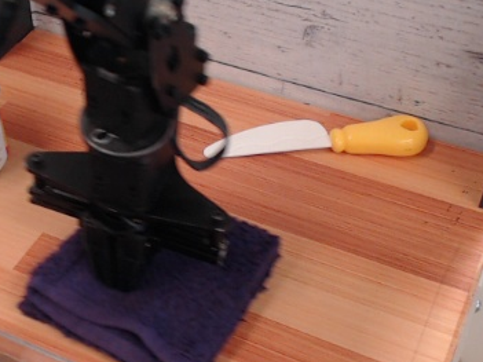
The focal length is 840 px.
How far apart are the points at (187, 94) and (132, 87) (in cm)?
3.3
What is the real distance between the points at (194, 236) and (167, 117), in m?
0.066
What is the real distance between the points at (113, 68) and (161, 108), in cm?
2.6
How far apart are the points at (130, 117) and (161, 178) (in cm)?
5.7
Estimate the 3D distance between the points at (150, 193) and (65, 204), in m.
0.053
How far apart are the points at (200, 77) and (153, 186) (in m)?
0.056
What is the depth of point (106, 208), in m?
0.391
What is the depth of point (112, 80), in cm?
33.5
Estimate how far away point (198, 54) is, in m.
0.347
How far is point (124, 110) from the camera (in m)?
0.342
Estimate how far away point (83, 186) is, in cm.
39.8
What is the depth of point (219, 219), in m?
0.383
